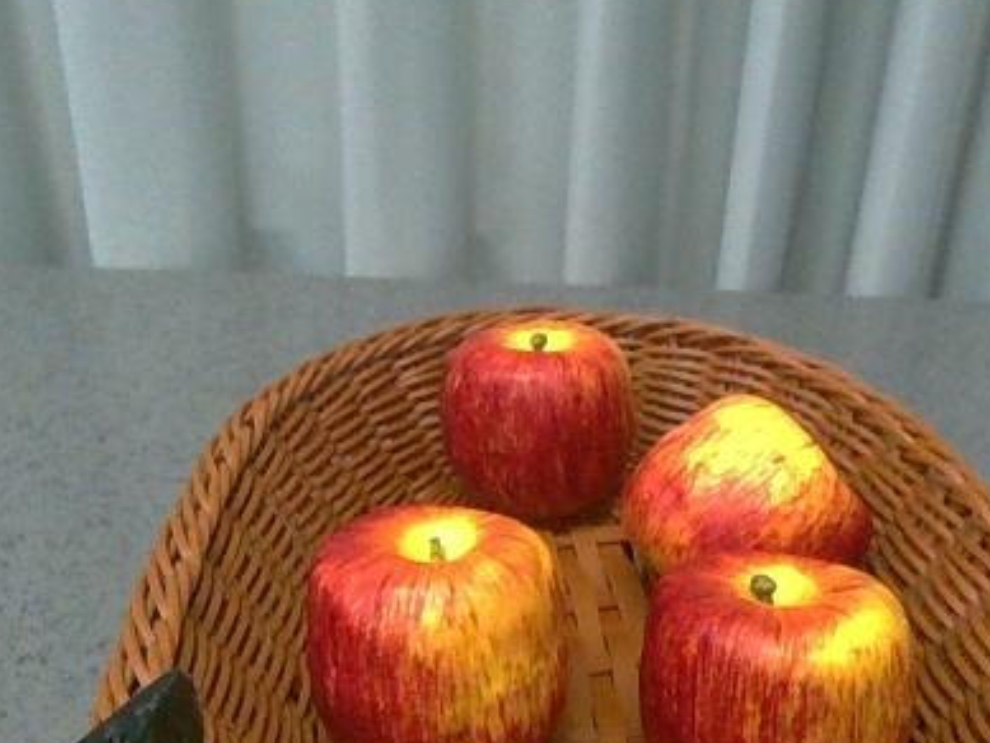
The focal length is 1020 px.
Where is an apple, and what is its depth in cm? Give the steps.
Location: (436, 639)
Edge pixels: (309, 647), (566, 647)
Span in the image = 566 - 309 = 257 px
Physical span ~ 6.3 cm
Distance from the camera = focal length * physical span / span in the image = 1020 * 6.3 / 257 = 25.0 cm
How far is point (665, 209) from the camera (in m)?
0.666
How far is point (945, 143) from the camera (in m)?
0.617
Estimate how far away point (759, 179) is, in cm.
62.6
